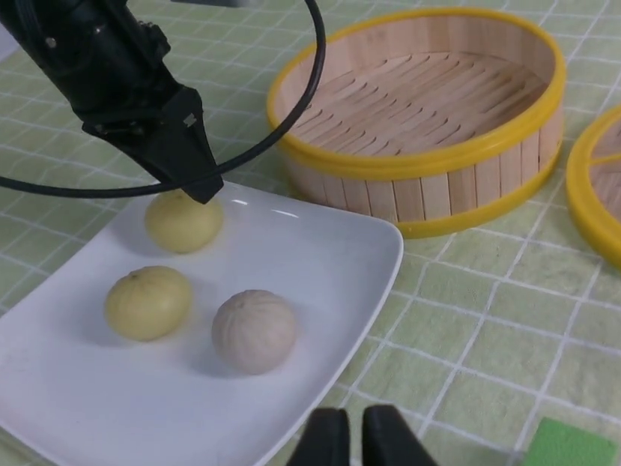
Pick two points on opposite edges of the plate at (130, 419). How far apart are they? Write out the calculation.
Actual size: about 24.2 cm
Opposite edges: (52, 462), (334, 209)
Size in the image = sqrt((334 - 52)^2 + (462 - 209)^2) = 379 px
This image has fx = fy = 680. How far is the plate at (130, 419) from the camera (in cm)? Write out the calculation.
Depth = focal length * actual size / size in the image = 680 * 24.2 / 379 = 43.4 cm
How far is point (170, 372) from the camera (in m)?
0.424
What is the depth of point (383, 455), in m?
0.096
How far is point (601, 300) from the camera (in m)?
0.407
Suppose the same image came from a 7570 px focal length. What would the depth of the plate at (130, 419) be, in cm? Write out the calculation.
Depth = focal length * actual size / size in the image = 7570 * 24.2 / 379 = 483.4 cm
